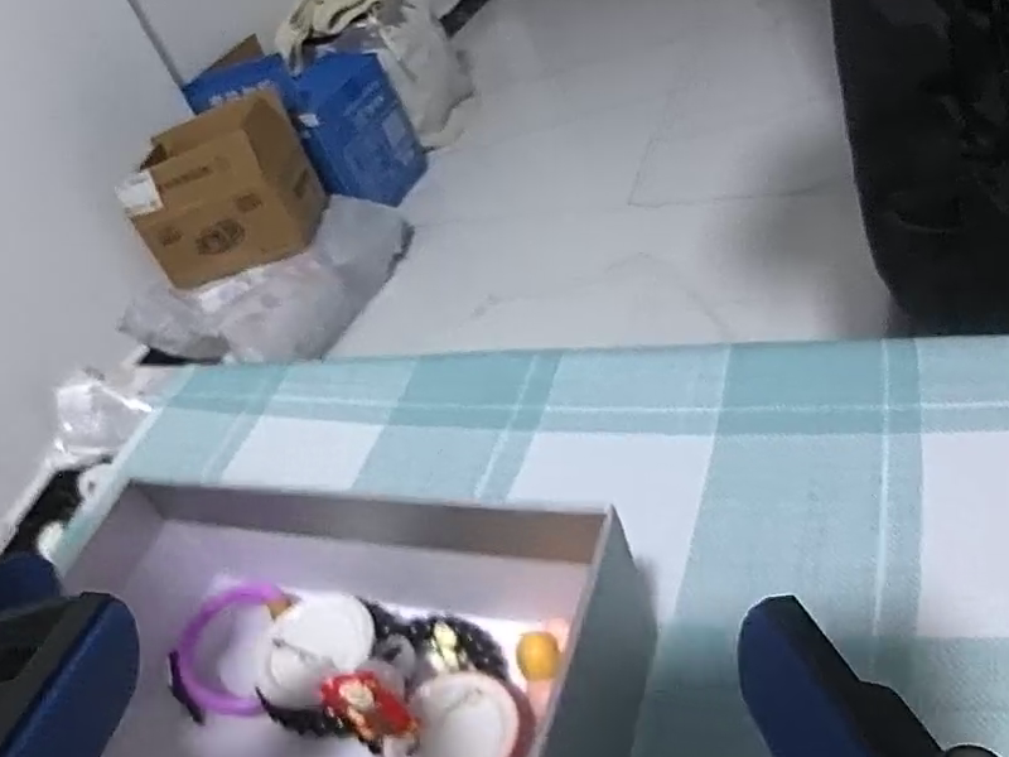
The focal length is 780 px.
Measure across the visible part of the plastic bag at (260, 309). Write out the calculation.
True size ≈ 43.3 cm
Endpoints: (171, 354), (408, 236)
Size in pixels = √((408 − 171)² + (354 − 236)²) = 265 px
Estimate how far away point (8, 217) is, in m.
1.024
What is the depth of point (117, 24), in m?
1.165
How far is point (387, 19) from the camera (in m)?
1.377
